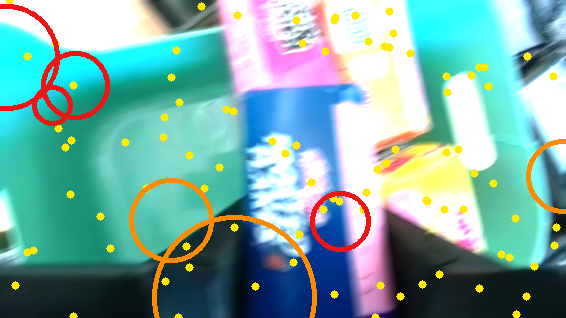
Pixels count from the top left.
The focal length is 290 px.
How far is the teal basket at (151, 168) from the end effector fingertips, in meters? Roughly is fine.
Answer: About 0.17 m.
